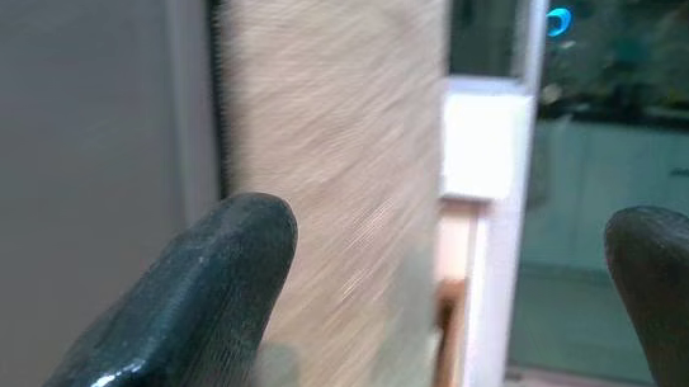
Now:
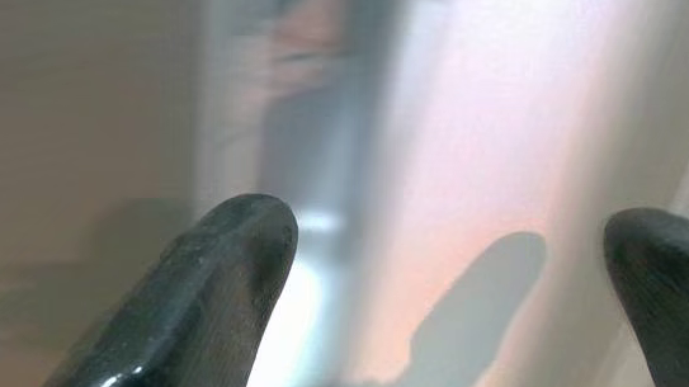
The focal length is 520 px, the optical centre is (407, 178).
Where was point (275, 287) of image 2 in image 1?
on the gripper
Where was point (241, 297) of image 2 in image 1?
on the gripper
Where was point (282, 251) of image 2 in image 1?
on the gripper
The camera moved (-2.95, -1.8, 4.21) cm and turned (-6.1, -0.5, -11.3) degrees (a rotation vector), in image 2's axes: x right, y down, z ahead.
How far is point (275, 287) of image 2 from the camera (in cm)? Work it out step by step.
Match in image 1: it moves with the camera, so can't triangulate
Depth ≈ 9.0 cm
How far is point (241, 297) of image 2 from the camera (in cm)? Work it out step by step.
Match in image 1: it moves with the camera, so can't triangulate
Depth ≈ 7.5 cm
